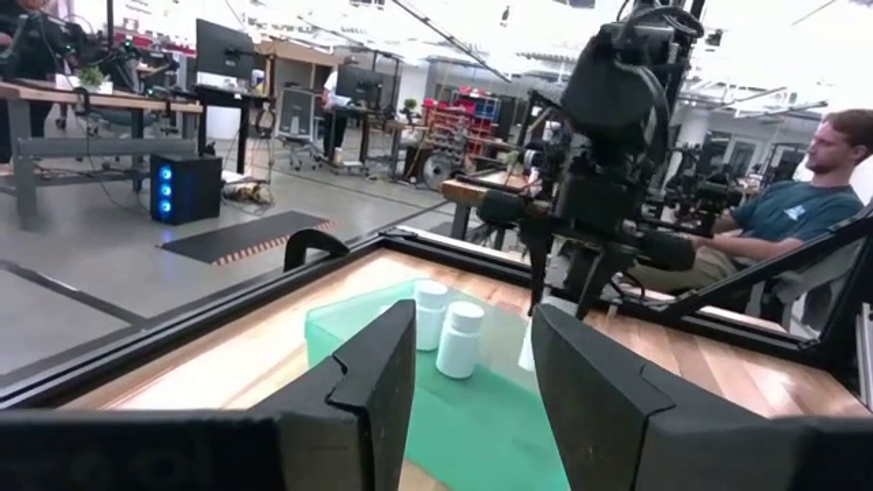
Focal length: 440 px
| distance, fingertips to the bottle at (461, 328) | 35 centimeters |
